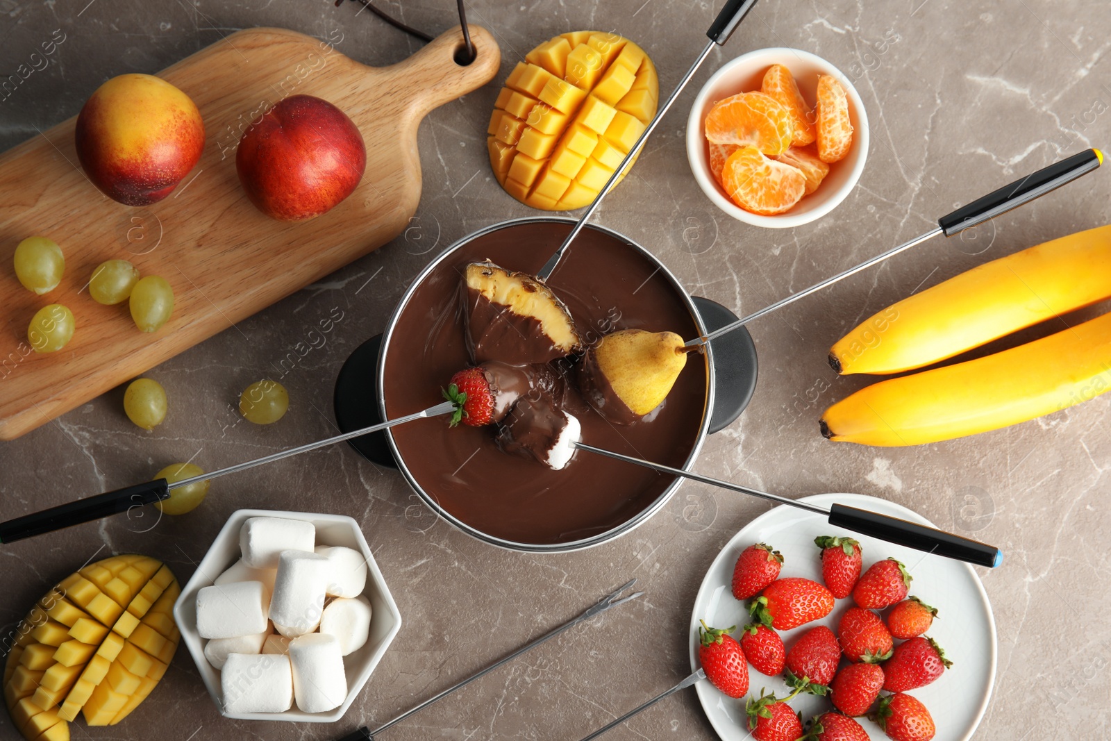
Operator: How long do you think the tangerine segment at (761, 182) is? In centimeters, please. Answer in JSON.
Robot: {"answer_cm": 4.8}
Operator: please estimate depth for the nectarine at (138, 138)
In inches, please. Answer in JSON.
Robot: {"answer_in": 20.0}
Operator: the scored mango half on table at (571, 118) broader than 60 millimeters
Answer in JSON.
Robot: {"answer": true}
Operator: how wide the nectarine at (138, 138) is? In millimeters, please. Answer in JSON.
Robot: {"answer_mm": 69}
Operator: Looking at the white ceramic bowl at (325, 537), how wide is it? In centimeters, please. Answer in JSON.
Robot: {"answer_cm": 12.5}
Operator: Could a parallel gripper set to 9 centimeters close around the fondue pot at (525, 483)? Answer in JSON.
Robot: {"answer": false}
